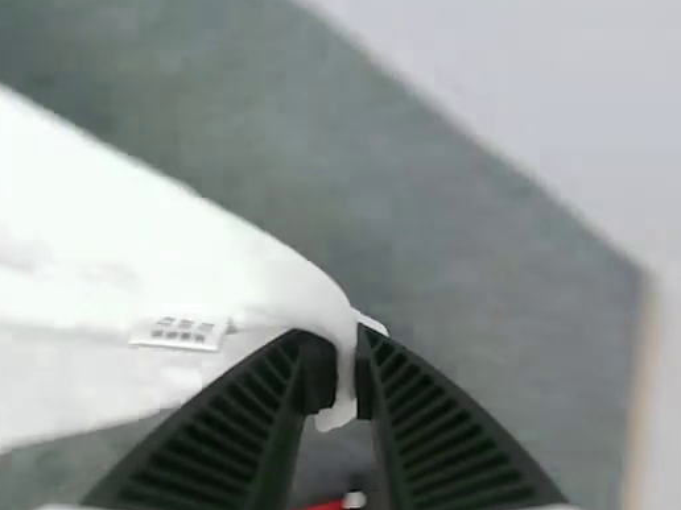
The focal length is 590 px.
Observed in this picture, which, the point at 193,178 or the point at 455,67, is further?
the point at 455,67

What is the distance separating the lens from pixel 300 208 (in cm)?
42.3

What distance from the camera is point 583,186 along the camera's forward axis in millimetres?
527

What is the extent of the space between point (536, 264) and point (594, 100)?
15.2cm

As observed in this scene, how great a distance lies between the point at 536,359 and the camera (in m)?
0.50

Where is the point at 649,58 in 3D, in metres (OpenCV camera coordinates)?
(0.216, -0.138, 0.401)

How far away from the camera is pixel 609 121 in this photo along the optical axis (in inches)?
18.06

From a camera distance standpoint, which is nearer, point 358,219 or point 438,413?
point 438,413

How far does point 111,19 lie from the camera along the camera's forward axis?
0.39m

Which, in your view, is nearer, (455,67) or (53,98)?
(53,98)

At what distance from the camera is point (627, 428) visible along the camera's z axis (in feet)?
1.74

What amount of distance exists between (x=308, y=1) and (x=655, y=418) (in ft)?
1.59

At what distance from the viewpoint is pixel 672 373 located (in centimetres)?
55.8

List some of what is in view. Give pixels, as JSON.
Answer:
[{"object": "small label", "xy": [184, 332]}]

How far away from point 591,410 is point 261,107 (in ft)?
1.24

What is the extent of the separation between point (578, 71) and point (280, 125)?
8.88 inches

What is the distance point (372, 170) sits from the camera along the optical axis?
1.520 feet

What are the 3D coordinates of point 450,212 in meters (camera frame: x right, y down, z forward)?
(0.092, -0.035, 0.491)
